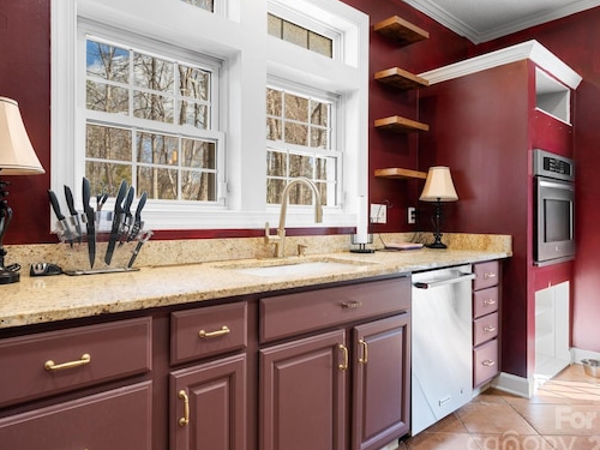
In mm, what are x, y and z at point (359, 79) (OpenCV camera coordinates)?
(388, -952, 2835)

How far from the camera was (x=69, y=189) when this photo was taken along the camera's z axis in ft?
5.29

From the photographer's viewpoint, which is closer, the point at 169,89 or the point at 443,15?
the point at 169,89

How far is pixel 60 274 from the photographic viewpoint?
1.56 m

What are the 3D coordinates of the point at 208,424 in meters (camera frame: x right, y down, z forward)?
(-0.28, 0.61, 1.32)

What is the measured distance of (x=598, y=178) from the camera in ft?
10.7

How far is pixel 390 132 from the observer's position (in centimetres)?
309

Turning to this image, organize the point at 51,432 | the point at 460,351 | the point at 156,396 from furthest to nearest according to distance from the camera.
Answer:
1. the point at 460,351
2. the point at 156,396
3. the point at 51,432

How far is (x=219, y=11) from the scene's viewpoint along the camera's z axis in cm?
225

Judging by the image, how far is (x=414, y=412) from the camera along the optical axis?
212 cm

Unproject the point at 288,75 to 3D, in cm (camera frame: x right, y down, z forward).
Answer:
(-7, -88, 253)

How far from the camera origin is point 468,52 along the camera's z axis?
3.85 m

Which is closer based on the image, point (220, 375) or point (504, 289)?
point (220, 375)

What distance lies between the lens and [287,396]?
1534 mm

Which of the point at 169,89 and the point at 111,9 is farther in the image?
the point at 169,89

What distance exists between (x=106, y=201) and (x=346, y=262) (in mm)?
1207

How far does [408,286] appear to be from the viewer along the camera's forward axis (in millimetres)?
2052

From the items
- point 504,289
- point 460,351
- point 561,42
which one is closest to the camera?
point 460,351

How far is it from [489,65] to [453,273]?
1500 mm

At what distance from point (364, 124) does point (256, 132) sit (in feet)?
2.96

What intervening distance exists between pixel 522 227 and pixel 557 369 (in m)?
1.20

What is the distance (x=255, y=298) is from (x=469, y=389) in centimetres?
169

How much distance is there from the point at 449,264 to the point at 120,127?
69.3 inches
